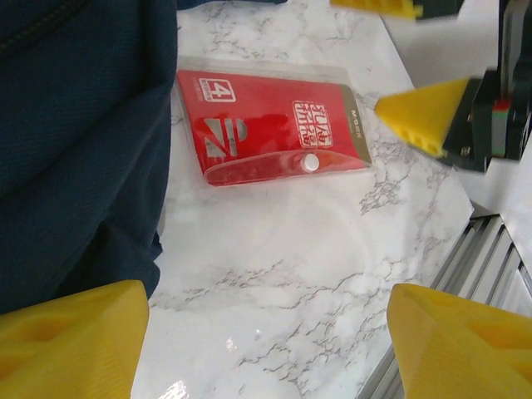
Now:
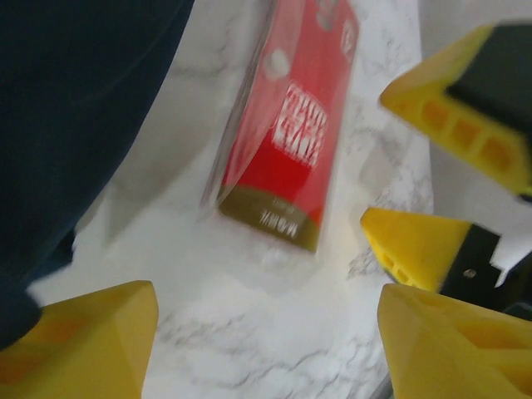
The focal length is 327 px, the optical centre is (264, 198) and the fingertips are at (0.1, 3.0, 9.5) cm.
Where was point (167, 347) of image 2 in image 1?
[235, 289]
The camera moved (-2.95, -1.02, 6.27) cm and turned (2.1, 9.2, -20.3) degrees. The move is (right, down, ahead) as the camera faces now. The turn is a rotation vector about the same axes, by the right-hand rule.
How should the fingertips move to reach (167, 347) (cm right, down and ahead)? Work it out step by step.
In image 1: (235, 289)
Lens distortion: small
Without the rotation = (235, 289) rotated by (-2.1, -9.2, 20.3) degrees = (148, 279)
Disparity in y = 279 - 347 = -68 px
Pixels from centre = 279 - 198 = 81 px
Depth = (focal length * move down - pixels from centre * move ahead) / disparity = (327 * (-1.02) - 81 * 6.27) / (-68) = (-333.54 - 507.87) / (-68) = -841.41 / (-68) = 12.4 cm
Right of the camera = (x - centre x) * depth / focal length = (167 - 264) * 12.4 / 327 = -3.7 cm
Down from the camera = (y - centre y) * depth / focal length = (347 - 198) * 12.4 / 327 = 5.7 cm
Offset = (right, down, depth) - fingertips = (-3.7, 5.7, 12.4) - (0.1, 3.0, 9.5) = (-3.8, 2.7, 2.9) cm
Would the fingertips close on that exact spot? no
